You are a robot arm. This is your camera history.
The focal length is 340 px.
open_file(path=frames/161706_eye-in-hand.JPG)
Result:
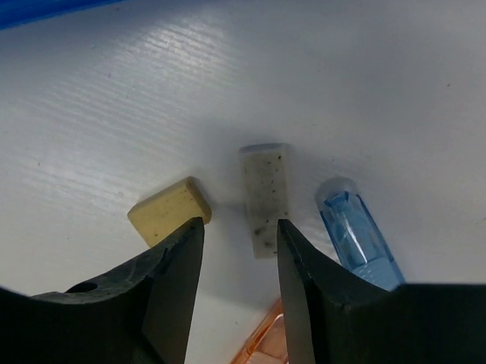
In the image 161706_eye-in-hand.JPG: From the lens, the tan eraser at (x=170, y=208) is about 6.2 inches away.
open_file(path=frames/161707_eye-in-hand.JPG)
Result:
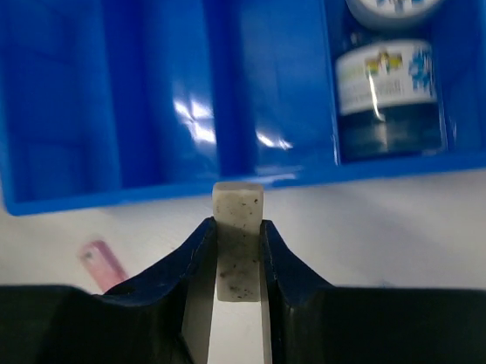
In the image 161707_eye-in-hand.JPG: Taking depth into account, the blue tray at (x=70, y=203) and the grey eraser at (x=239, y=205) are 6.7 inches apart.
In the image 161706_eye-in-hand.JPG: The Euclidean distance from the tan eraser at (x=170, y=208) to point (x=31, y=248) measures 3.2 inches.
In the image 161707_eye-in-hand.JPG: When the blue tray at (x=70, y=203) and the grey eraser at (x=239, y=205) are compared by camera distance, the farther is the blue tray.
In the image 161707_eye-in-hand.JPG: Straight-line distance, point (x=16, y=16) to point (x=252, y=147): 8.8 inches.
